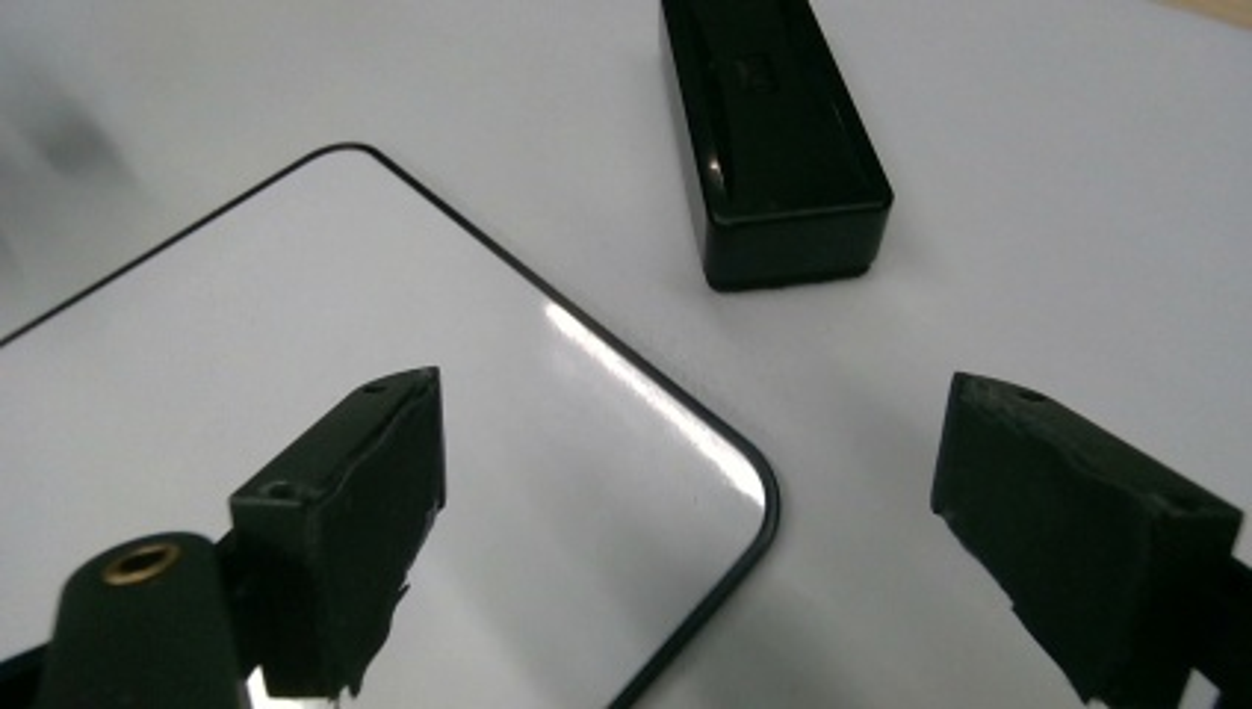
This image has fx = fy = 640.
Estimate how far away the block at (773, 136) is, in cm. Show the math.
Actual size ≈ 4.9 cm
Edges: (692, 150), (861, 122)
Size in the image = √((861 − 692)² + (150 − 122)²) = 171 px
Distance = focal length × actual size ÷ size in the image = 640 × 4.9 ÷ 171 = 18.3 cm
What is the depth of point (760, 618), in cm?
13.9
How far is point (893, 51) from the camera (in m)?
0.243
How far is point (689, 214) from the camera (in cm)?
20.6
